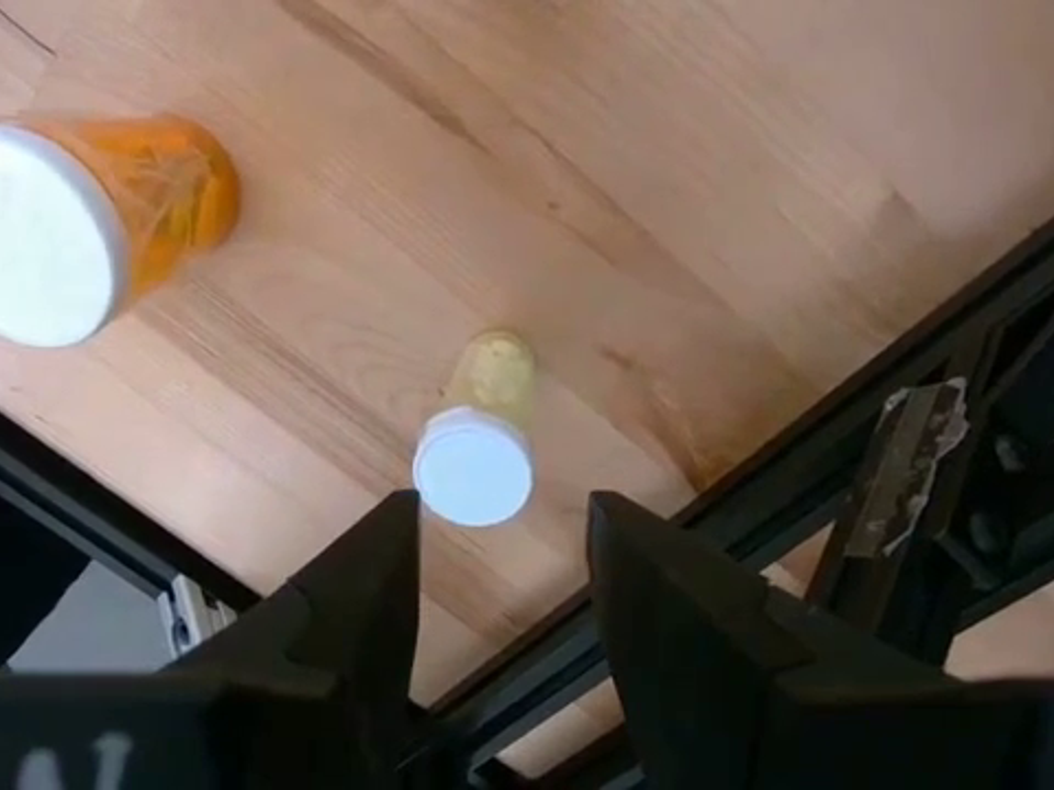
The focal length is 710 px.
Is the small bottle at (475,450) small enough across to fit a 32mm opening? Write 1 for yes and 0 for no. 1
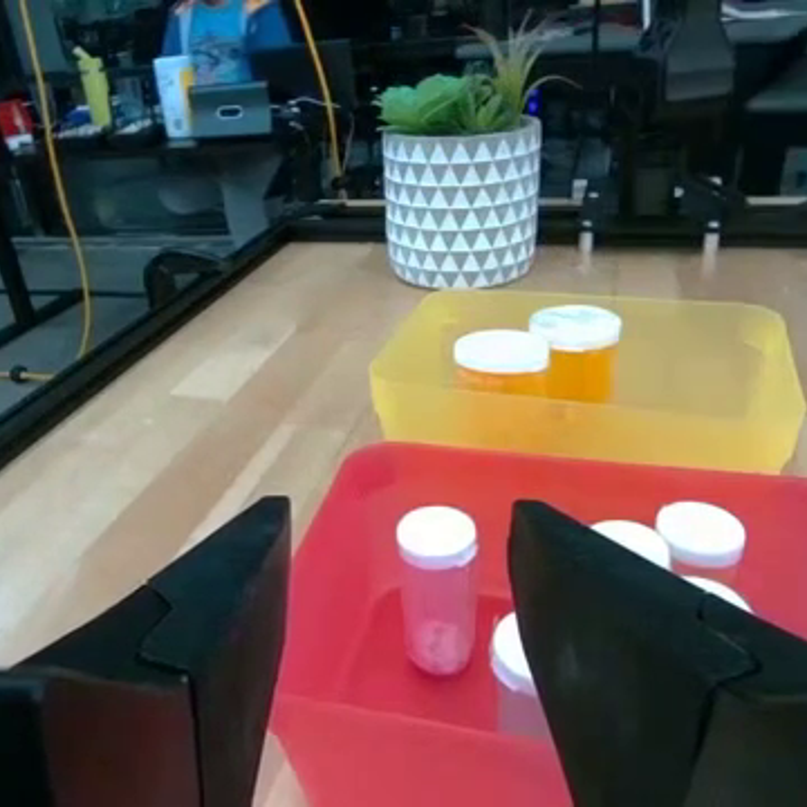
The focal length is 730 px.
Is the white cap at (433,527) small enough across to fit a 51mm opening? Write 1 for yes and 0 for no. 1
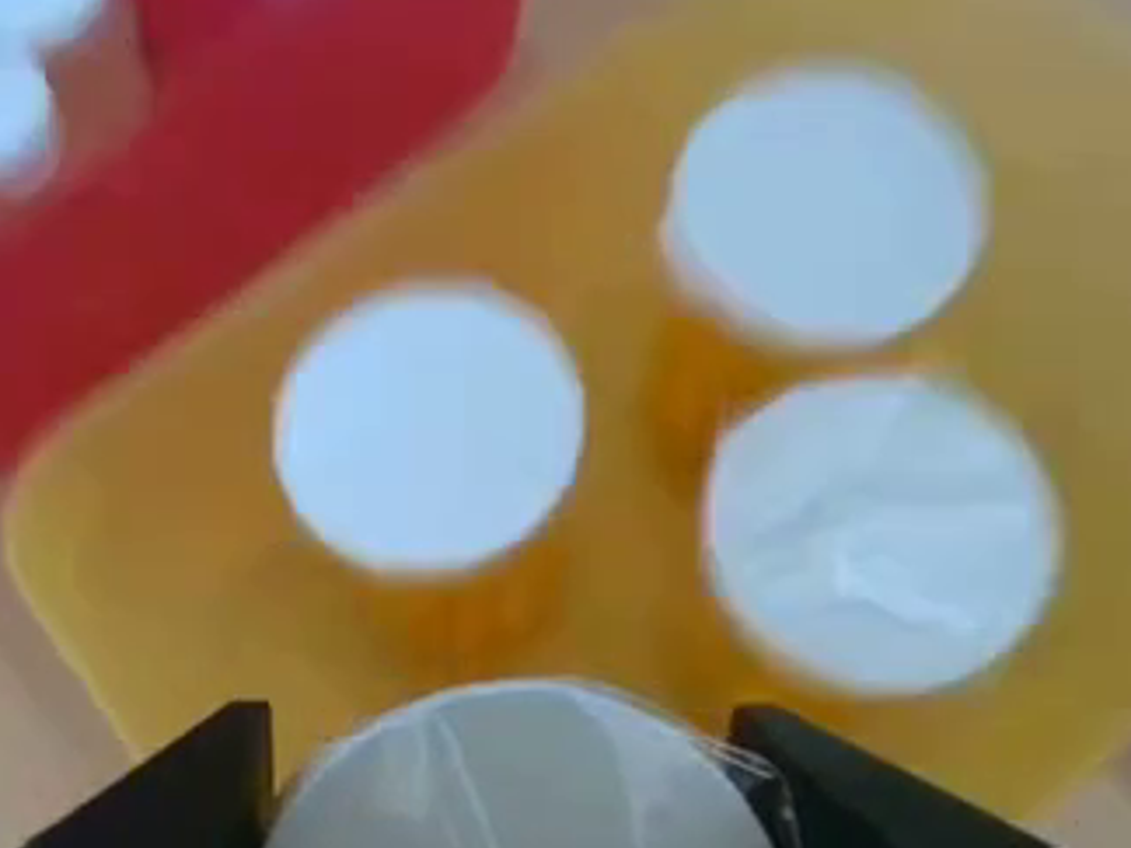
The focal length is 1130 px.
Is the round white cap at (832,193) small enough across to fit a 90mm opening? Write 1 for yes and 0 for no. 1
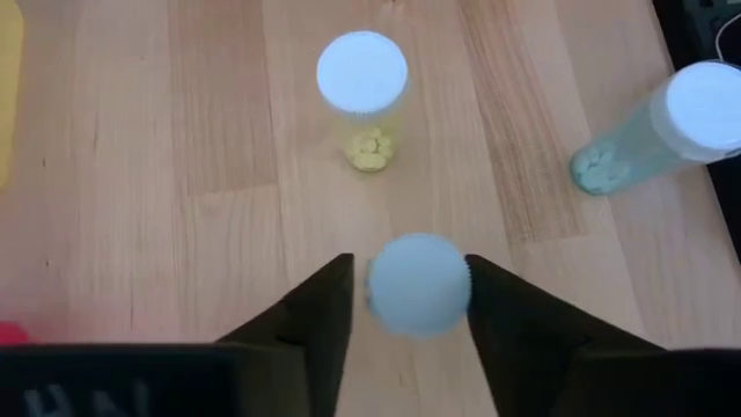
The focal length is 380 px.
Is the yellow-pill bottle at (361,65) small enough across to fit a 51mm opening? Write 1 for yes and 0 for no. 1
